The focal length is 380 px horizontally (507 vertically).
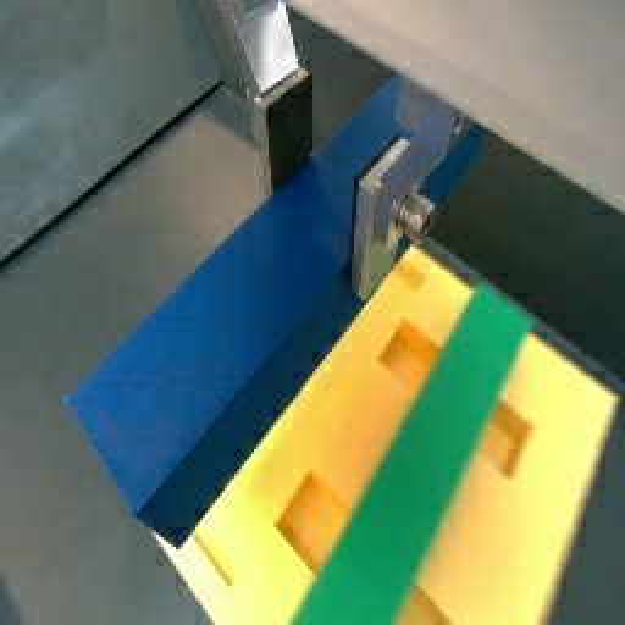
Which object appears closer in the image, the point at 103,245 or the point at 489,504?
the point at 489,504

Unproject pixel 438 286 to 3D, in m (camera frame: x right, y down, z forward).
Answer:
(0.098, -0.014, 0.280)

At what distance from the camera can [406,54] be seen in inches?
2.87

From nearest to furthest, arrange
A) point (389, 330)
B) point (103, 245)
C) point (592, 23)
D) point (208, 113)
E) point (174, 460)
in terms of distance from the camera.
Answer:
point (592, 23) → point (174, 460) → point (389, 330) → point (103, 245) → point (208, 113)

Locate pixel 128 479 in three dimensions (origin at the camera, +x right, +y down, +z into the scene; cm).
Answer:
(-4.9, 3.5, 10.5)

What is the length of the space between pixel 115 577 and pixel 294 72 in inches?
10.30

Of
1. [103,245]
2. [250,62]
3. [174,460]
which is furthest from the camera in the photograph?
[103,245]

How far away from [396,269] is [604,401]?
148mm

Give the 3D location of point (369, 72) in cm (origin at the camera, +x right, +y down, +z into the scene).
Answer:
(5.3, -14.9, 31.2)

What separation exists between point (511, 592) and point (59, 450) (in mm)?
313

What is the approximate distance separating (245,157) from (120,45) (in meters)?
0.165

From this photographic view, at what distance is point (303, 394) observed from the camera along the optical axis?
0.257 m

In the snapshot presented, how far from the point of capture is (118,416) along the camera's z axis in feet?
0.372

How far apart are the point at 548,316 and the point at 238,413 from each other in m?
0.299

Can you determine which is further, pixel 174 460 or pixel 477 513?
pixel 477 513

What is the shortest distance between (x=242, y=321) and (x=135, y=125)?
375 millimetres

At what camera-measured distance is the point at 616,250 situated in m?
0.255

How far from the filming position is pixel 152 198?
0.398m

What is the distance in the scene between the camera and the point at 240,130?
0.440 meters

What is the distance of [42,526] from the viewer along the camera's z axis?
0.880 feet

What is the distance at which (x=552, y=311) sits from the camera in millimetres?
312

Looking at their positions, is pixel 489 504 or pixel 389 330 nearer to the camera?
pixel 489 504

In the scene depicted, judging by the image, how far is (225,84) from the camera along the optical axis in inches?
18.61
